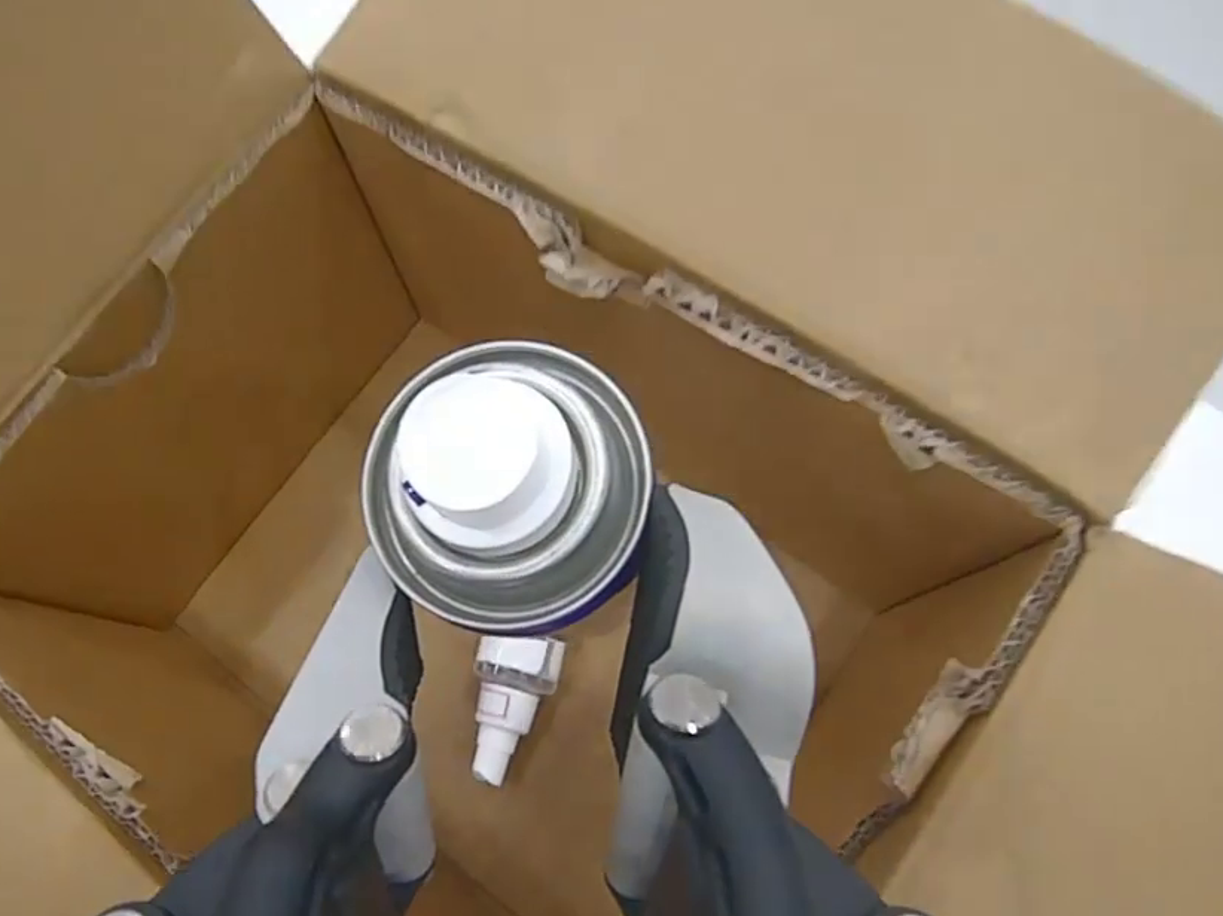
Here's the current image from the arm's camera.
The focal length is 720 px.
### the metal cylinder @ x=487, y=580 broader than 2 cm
yes

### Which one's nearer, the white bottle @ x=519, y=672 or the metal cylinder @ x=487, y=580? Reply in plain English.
The metal cylinder is in front.

